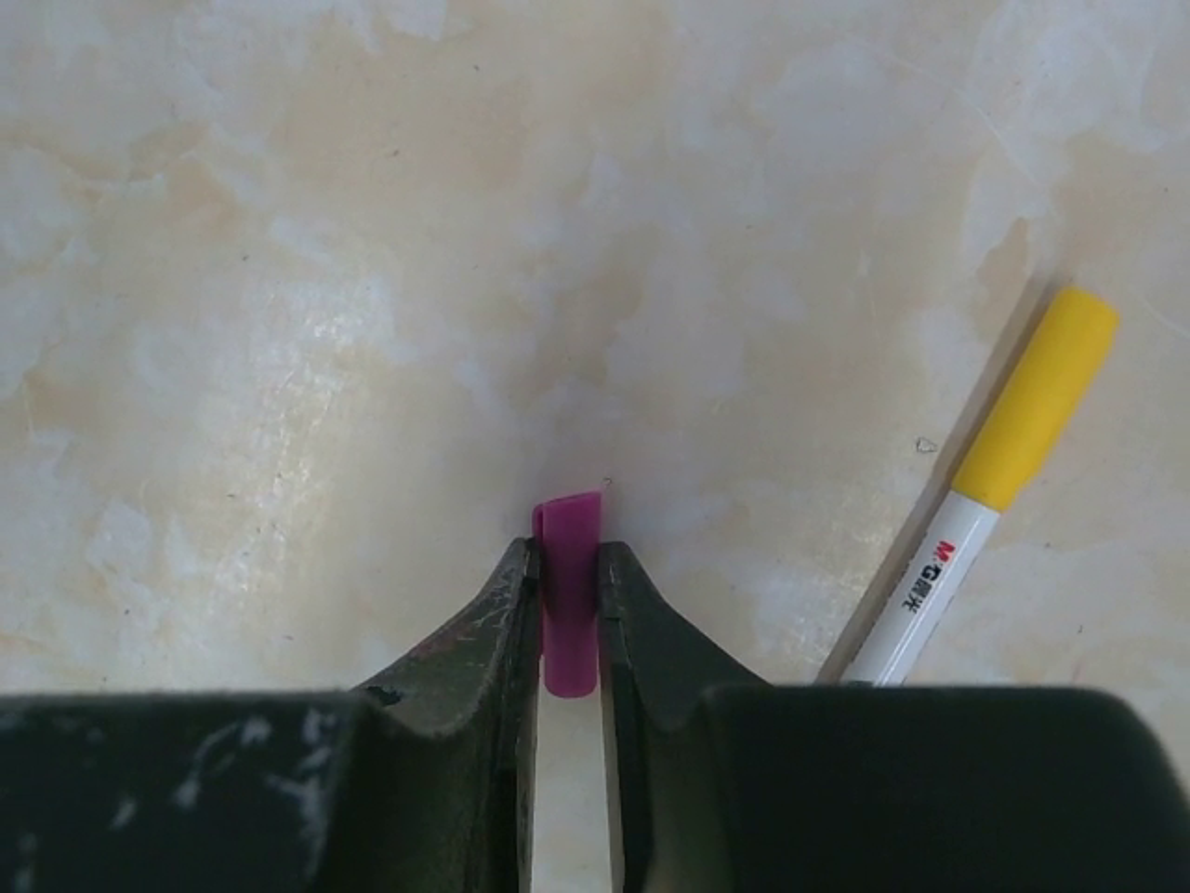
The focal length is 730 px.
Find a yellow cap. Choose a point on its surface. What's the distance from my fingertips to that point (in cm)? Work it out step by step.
Where the fingertips would meet: at (576, 551), depth ≈ 14.9 cm
Yellow cap: at (1064, 354), depth ≈ 13.3 cm
Forward = object depth − fingertip depth = 13.3 − 14.9 = -1.6 cm
Right of the fingertips ≈ 9.0 cm
Down from the fingertips ≈ -3.8 cm
Straight-line distance = √(forward² + right² + down²) = √((-1.6)² + 9.0² + (-3.8)²) = 9.9 cm
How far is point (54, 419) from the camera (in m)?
0.16
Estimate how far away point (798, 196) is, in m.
0.14
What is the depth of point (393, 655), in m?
0.16
